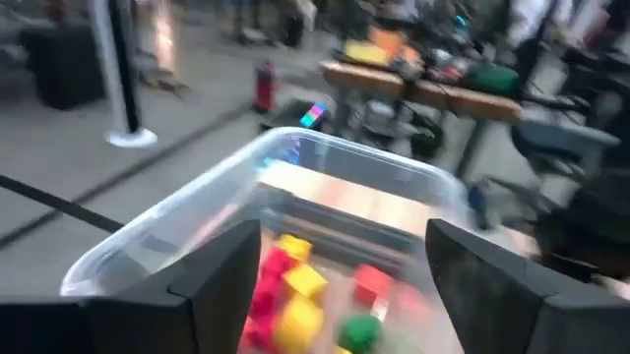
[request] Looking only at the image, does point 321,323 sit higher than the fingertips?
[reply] No.
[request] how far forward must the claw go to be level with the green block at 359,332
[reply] The fingertips would come level with the green block at 359,332 after a forward move of 4.9 inches.
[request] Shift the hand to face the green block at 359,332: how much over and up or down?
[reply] The in-plane displacement between the gripper axis and the green block at 359,332 amounts to 1.1 inches right and 6.8 inches down.
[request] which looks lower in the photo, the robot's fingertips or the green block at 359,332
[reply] In the photo, the green block at 359,332 appears lower than the robot's fingertips.
